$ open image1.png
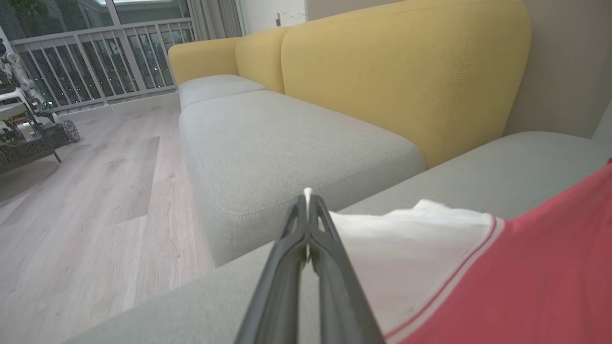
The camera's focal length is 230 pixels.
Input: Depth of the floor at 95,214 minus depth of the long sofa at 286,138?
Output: by 0.430 meters
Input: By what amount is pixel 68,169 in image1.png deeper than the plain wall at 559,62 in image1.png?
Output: I'd say 0.979 meters.
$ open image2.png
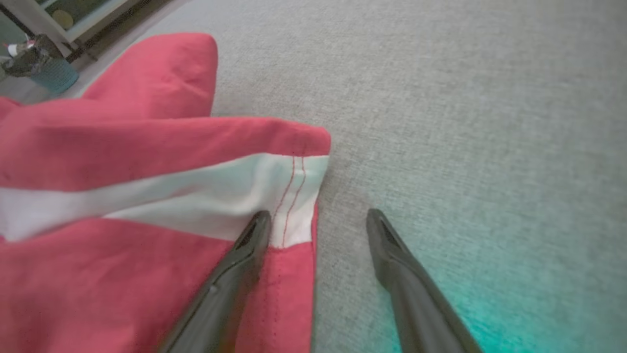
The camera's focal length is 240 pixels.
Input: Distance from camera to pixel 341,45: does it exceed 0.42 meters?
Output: no
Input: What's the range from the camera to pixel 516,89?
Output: The depth is 0.110 meters.
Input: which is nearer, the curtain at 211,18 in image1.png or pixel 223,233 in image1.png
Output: That would be pixel 223,233 in image1.png.
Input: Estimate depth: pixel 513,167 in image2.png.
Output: Roughly 0.094 meters from the viewpoint.
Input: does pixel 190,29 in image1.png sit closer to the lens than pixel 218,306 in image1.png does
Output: no
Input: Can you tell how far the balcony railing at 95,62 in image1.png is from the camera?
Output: The camera is 2.764 meters from the balcony railing at 95,62 in image1.png.
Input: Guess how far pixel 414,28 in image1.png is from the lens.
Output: The depth is 0.589 meters.
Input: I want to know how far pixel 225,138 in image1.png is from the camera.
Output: Looks like 0.687 meters.
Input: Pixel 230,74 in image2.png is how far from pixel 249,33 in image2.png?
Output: Somewhere around 0.067 meters.
